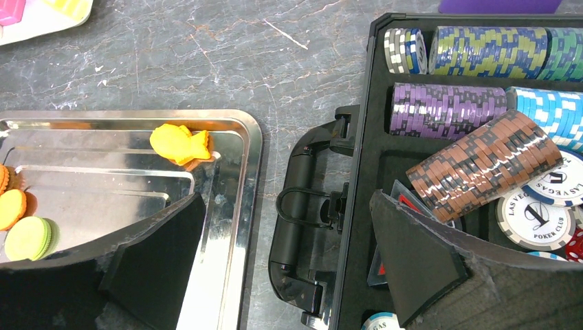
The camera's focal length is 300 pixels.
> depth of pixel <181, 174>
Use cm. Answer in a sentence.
The distance from the camera to pixel <181, 174> is 28.8 centimetres.
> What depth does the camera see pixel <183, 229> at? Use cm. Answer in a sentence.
The z-distance from the camera to pixel <183, 229> is 11.9 centimetres.
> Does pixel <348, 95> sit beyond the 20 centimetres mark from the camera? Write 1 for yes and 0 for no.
1
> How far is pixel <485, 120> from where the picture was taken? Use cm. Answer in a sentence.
The distance between the lens and pixel <485, 120> is 18.5 centimetres.
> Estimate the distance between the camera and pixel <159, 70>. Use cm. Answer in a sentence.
From the lens, pixel <159, 70> is about 33.8 centimetres away.
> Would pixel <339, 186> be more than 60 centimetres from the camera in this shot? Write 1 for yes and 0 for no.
0
